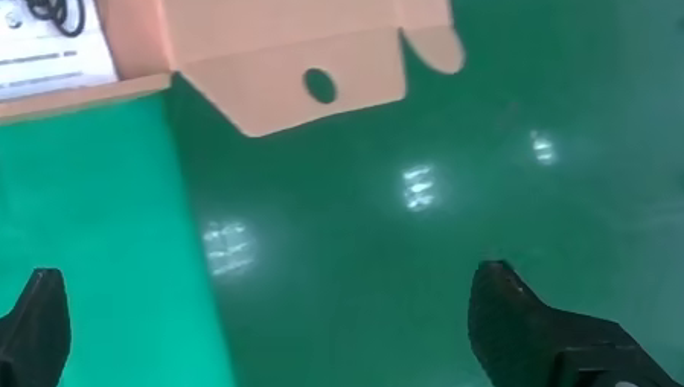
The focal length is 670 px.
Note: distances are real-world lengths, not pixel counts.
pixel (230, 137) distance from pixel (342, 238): 0.118 m
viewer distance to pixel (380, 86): 0.423 m
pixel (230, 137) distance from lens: 0.419 m
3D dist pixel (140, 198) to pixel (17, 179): 0.072 m
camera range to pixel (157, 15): 0.331 m
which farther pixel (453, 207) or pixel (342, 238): Pixel (453, 207)
